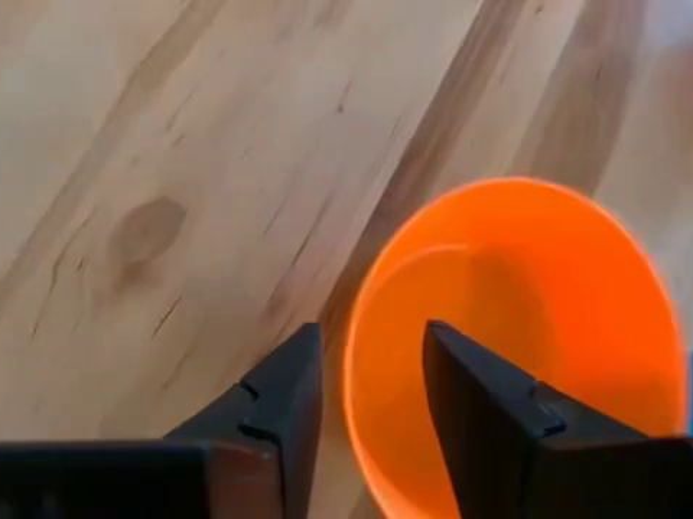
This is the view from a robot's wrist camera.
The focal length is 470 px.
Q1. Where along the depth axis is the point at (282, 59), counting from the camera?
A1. ~166 mm.

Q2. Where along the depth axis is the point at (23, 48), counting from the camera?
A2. ~140 mm.

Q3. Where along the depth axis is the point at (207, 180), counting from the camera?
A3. ~153 mm.

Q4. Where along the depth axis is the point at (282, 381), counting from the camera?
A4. ~73 mm.

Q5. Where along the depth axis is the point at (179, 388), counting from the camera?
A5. ~144 mm.

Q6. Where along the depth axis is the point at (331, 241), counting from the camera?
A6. ~164 mm.

